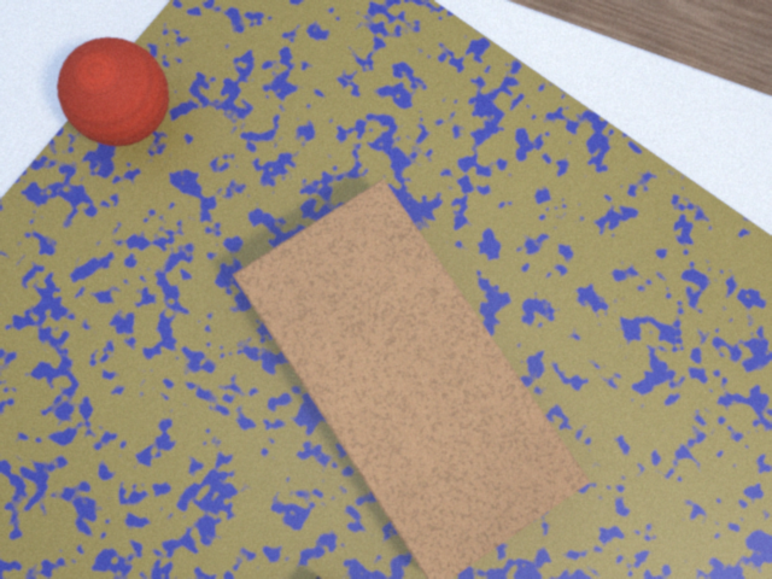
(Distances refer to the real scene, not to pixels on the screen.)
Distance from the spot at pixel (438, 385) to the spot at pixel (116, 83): 15.5 cm
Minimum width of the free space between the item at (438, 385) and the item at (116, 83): 6.4 cm
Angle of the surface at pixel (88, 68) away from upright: 82 degrees
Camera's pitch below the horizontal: 81 degrees
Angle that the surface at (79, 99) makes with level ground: 36 degrees
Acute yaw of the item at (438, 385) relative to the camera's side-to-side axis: 57 degrees
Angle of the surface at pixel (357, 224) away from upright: 90 degrees
